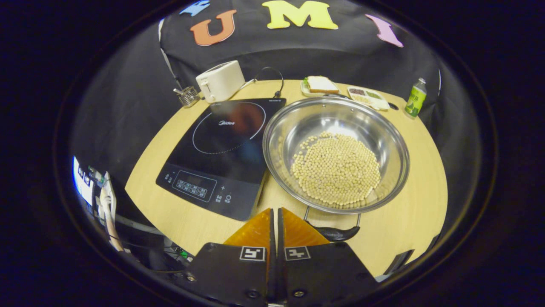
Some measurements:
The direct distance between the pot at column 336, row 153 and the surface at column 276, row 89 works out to 41.5 cm.
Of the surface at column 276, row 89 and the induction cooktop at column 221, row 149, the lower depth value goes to the induction cooktop at column 221, row 149.
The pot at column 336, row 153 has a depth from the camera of 26.9 cm.
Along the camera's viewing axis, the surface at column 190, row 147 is 28.7 cm out.
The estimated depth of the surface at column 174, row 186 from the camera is 22.4 cm.
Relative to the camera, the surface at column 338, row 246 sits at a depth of 6.2 cm.
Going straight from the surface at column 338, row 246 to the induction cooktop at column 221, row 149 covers 26.9 cm.
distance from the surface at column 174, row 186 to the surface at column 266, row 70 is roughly 75.1 cm
